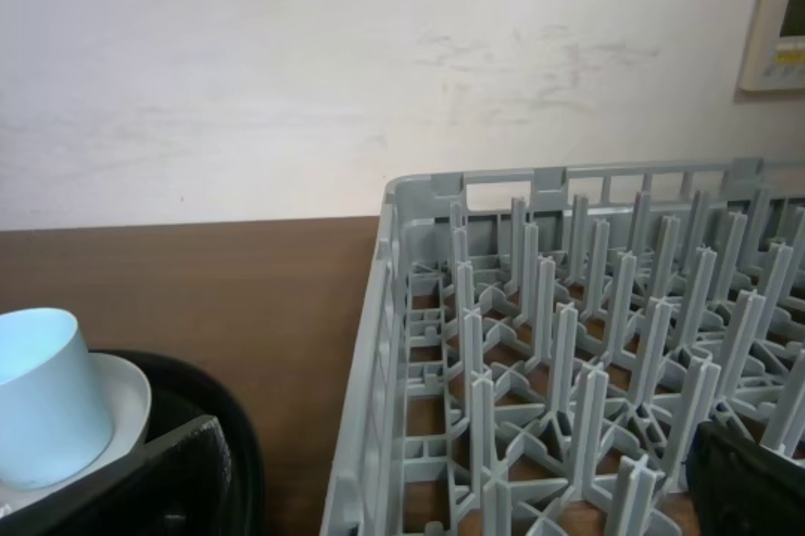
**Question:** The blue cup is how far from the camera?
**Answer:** 10.0 inches.

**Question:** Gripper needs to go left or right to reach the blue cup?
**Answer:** Left.

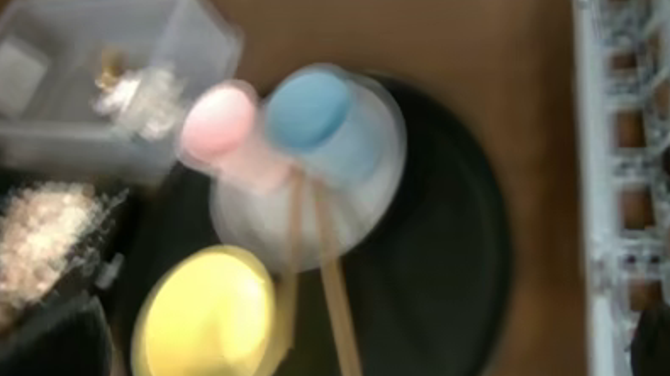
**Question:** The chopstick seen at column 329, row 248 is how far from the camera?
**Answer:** 18.1 inches.

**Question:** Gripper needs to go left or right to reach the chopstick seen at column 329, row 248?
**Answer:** Left.

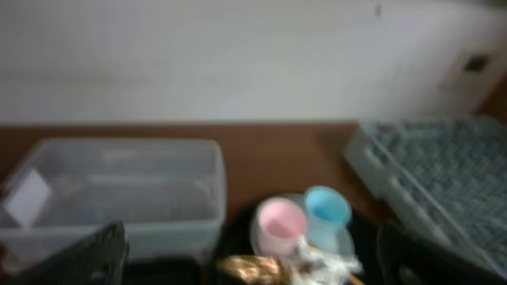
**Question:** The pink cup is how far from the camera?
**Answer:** 17.5 inches.

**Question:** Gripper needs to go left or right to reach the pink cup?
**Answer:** Right.

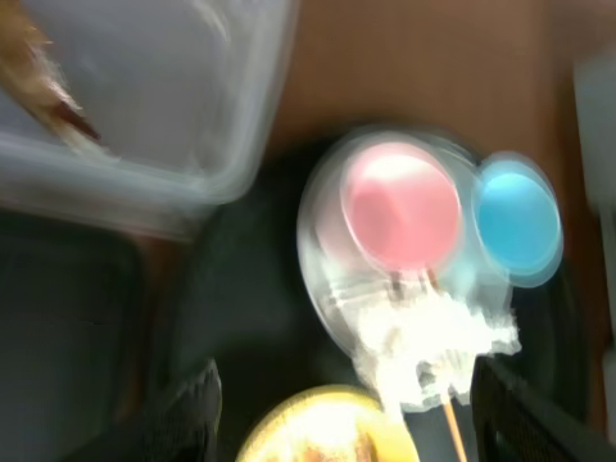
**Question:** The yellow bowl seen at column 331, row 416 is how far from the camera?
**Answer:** 11.0 inches.

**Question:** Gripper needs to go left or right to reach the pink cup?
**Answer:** Right.

